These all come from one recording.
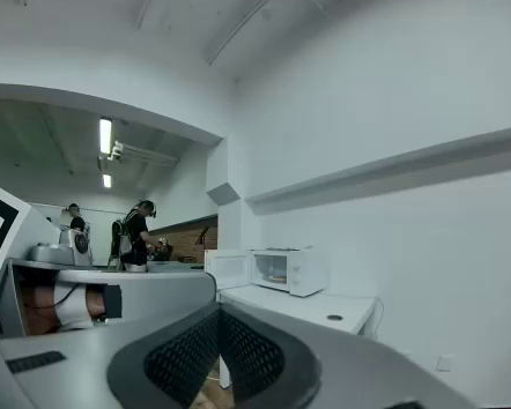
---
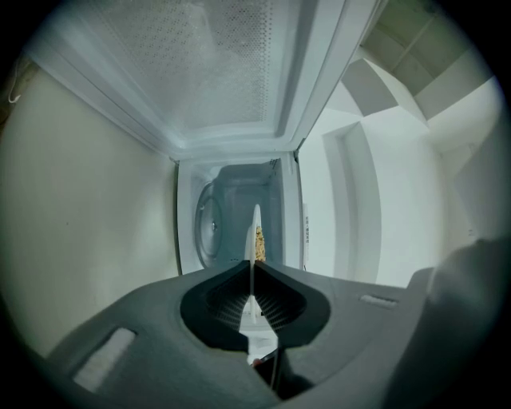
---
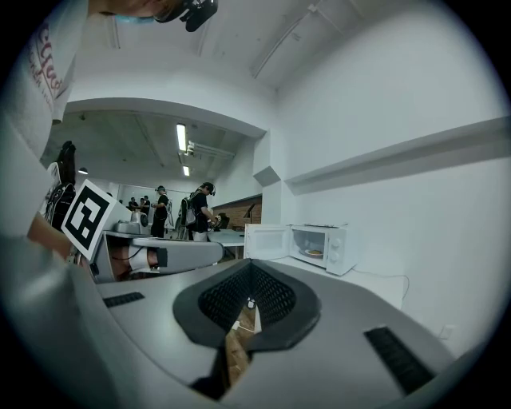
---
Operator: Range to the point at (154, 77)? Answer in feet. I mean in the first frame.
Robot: 4.4 feet
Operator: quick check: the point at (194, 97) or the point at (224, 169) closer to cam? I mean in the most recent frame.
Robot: the point at (194, 97)
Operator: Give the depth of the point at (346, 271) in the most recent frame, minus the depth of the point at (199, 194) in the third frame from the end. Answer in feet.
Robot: -6.6 feet
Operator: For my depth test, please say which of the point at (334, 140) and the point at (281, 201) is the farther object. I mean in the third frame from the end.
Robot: the point at (281, 201)
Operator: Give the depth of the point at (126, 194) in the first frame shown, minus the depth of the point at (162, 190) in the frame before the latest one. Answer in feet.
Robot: 15.9 feet
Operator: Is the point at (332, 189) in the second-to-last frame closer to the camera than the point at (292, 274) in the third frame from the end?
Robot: yes
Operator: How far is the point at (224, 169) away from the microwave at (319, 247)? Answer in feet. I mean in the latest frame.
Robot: 13.8 feet
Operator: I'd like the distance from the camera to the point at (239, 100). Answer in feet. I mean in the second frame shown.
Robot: 0.4 feet
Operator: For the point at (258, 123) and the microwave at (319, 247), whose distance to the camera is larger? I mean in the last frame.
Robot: the point at (258, 123)
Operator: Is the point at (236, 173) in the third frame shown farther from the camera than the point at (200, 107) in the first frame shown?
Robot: yes
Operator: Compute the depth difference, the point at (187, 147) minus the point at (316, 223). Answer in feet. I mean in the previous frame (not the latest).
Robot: -1.2 feet
